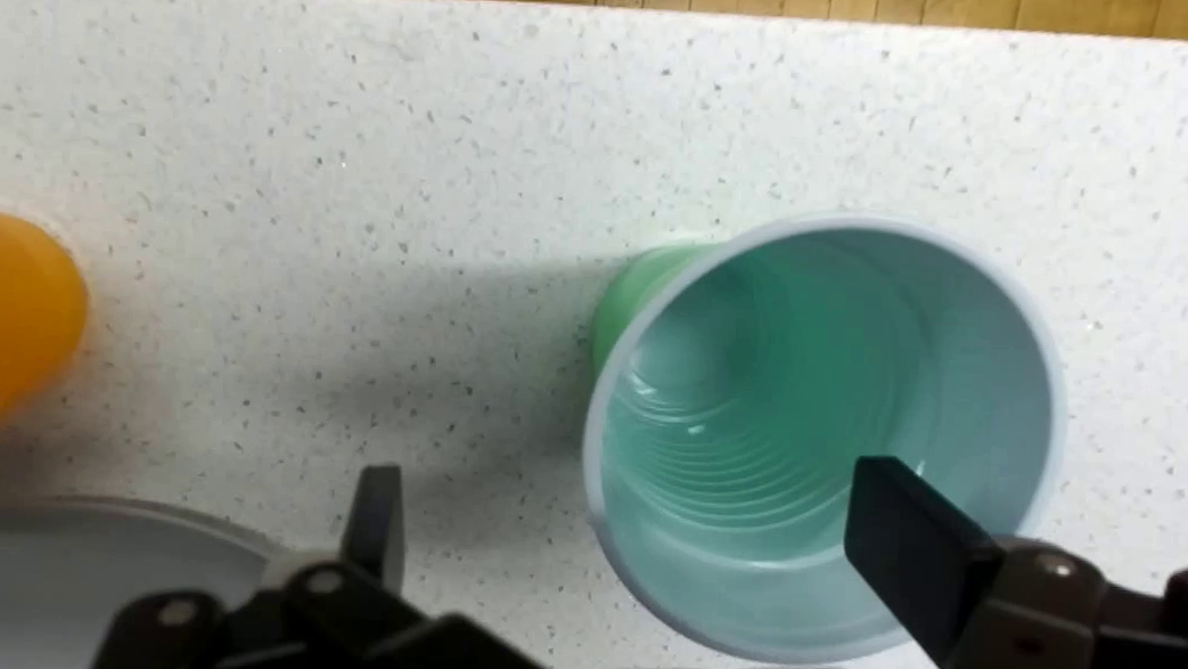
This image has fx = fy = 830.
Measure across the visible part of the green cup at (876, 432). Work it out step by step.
True size ≈ 9.2 cm
Endpoints: (584, 472), (1063, 407)
Apparent size = sqrt((1063 - 584)^2 + (472 - 407)^2) = 483 px
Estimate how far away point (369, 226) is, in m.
0.27
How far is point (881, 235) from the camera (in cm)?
15.7
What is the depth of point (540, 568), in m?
0.30
